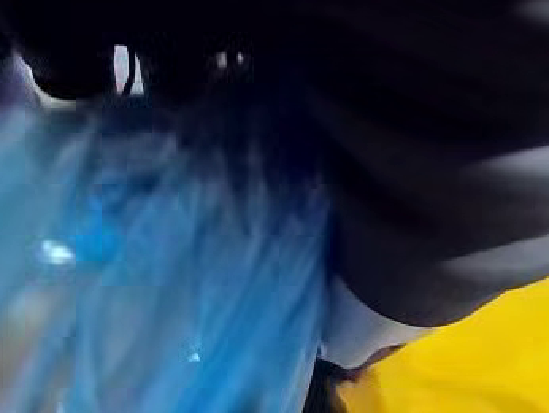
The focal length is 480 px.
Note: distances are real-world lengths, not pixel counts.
Distance of the spot at (410, 158) relative to the spot at (443, 177)? -> Approximately 0.2 inches
Distance of the spot at (448, 205) relative to the spot at (364, 16)? -> Approximately 1.1 inches
Distance of the spot at (359, 3) relative to the spot at (516, 77)? -> Approximately 0.8 inches
